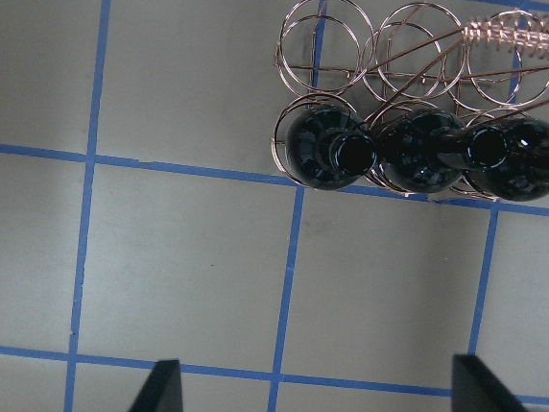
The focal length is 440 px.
nearer to lens (the spot at pixel (521, 150) / the spot at pixel (248, 324)) ... spot at pixel (521, 150)
depth reading for the spot at pixel (518, 60) (inches) ... 20.2
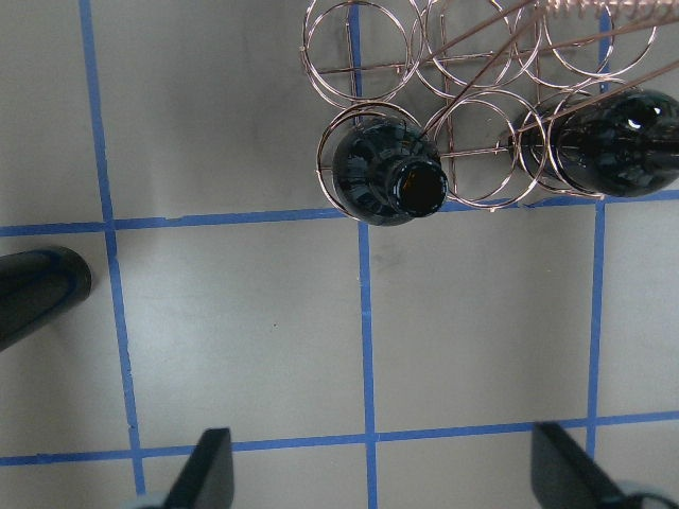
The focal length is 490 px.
depth reading for the spot at pixel (321, 55) (inches) ... 17.9
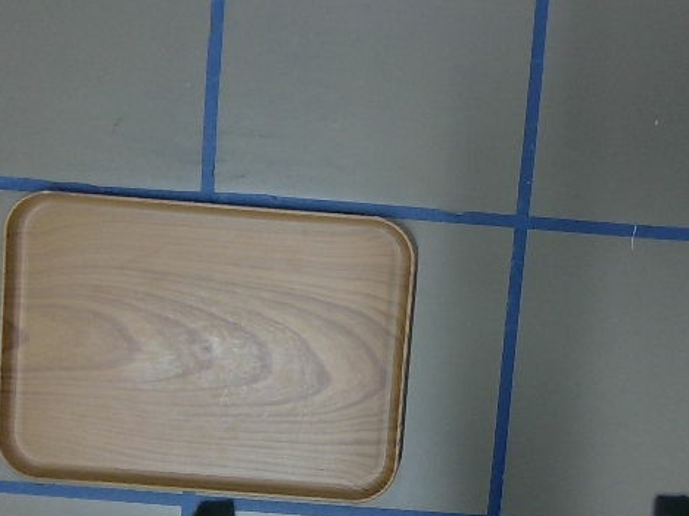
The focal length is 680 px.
depth reading for the spot at pixel (517, 287) (inches) ... 20.7
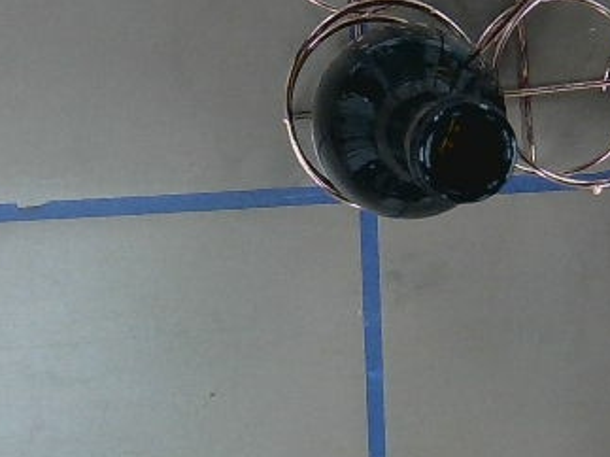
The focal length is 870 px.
depth reading for the spot at pixel (208, 437) (inches) ... 19.5
